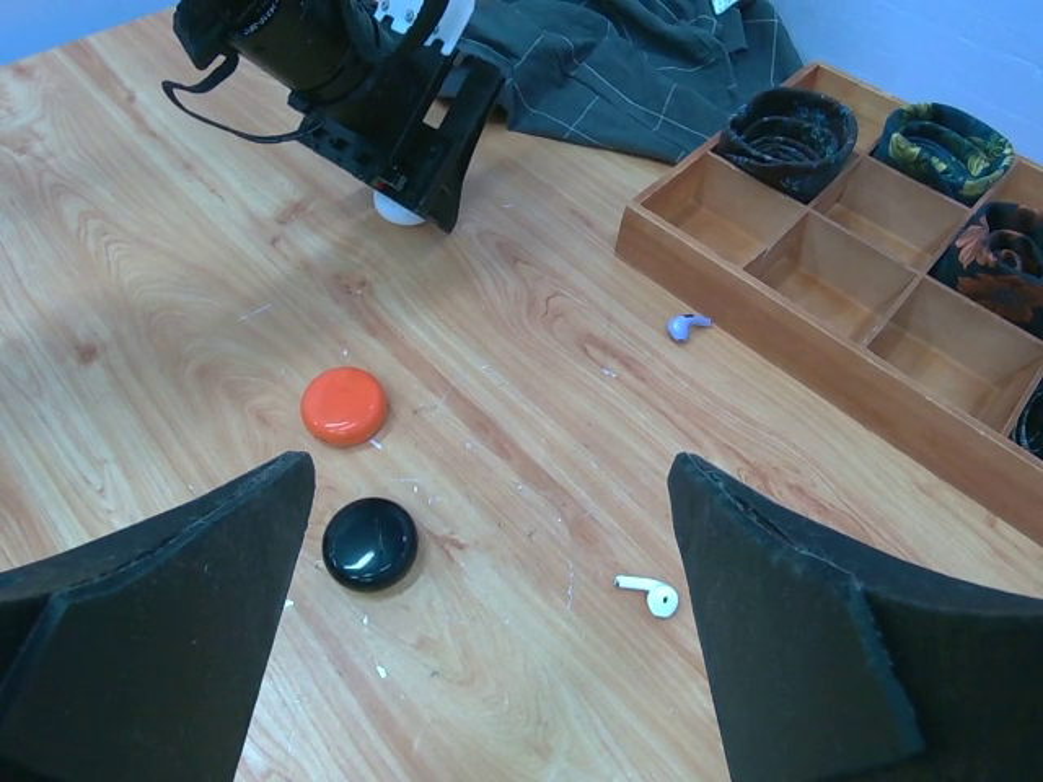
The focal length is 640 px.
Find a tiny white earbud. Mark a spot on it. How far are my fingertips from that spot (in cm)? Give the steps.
Where the fingertips would meet: pixel (489, 470), depth ≈ 14.9 cm
Tiny white earbud: pixel (652, 595), depth ≈ 32.8 cm
Ahead = object depth - fingertip depth = 32.8 - 14.9 = 17.9 cm
Right of the fingertips ≈ 7.7 cm
Down from the fingertips ≈ 8.9 cm
Total distance = √(ahead² + right² + down²) = √(17.9² + 7.7² + 8.9²) = 21.4 cm
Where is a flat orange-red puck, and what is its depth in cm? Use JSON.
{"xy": [344, 406], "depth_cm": 36.4}
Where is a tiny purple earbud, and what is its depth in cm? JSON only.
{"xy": [685, 323], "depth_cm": 41.9}
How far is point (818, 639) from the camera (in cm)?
7.8
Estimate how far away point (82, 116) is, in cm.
52.2
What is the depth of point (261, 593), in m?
0.120
